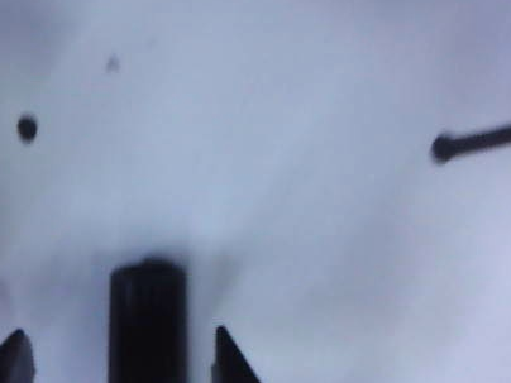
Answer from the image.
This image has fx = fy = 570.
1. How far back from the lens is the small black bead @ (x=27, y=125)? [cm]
12.3
